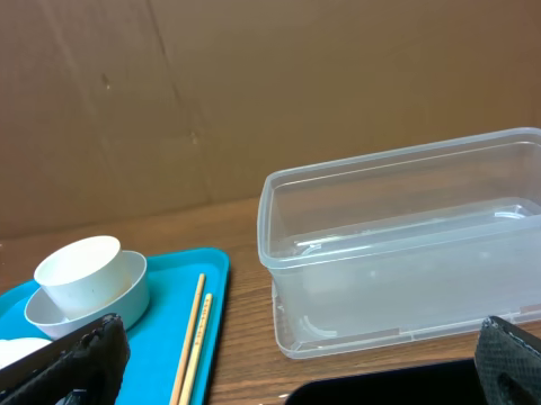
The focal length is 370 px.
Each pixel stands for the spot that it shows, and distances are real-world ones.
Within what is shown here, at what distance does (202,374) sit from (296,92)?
1.377ft

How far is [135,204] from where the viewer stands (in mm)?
673

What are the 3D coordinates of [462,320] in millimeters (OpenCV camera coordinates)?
(169, 103, 307)

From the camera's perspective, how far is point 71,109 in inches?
23.63

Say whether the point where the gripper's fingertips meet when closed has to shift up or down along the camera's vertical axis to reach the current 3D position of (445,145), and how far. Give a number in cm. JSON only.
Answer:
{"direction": "up", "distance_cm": 10.0}

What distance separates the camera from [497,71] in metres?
0.540

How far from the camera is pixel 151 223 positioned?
64.0cm

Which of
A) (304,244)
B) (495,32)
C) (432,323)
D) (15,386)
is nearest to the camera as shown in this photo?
(15,386)

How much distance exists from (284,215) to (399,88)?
11.48 inches

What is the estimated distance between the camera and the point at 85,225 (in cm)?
69.7

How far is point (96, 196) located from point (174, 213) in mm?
141

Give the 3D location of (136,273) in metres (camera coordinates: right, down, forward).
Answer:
(-0.145, 0.078, 0.412)

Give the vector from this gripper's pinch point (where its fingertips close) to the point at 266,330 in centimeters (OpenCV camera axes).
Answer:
(-1.1, 8.9, 25.9)

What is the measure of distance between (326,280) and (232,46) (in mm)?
406

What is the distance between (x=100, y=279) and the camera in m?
0.350

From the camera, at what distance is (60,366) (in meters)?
0.073

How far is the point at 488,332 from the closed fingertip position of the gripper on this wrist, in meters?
0.047

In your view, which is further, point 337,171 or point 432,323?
point 337,171

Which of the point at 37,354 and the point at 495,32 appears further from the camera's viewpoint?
the point at 495,32

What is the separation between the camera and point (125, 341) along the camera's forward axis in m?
0.100

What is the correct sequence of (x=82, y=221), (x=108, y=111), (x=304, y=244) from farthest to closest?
1. (x=82, y=221)
2. (x=108, y=111)
3. (x=304, y=244)

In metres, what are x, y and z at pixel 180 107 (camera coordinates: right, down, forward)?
(-0.140, -0.151, 0.591)

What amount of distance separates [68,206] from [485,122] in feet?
2.418

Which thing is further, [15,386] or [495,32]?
[495,32]

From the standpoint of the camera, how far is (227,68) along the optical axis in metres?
0.560

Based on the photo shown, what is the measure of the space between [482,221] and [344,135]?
10.11 inches

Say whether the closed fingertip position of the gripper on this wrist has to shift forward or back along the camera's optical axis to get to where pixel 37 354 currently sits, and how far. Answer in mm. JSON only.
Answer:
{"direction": "back", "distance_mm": 21}
